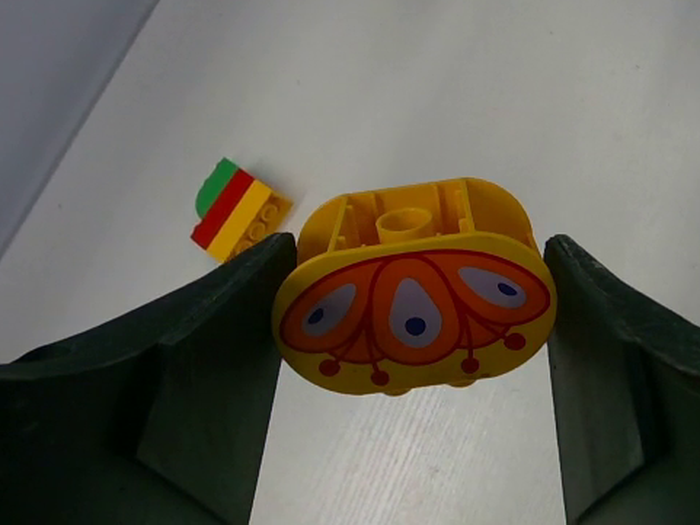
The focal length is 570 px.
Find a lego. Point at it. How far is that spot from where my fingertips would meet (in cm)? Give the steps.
Where the fingertips would meet: pixel (412, 250), depth ≈ 14.9 cm
Lego: pixel (418, 285), depth ≈ 11.9 cm
Ahead = object depth - fingertip depth = 11.9 - 14.9 = -3.0 cm
Right of the fingertips ≈ 0.2 cm
Down from the fingertips ≈ 0.4 cm
Total distance = sqrt(ahead^2 + right^2 + down^2) = sqrt((-3.0)^2 + 0.2^2 + 0.4^2) = 3.0 cm
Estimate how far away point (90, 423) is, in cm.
6.1
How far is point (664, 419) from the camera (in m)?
0.067
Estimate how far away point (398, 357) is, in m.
0.126
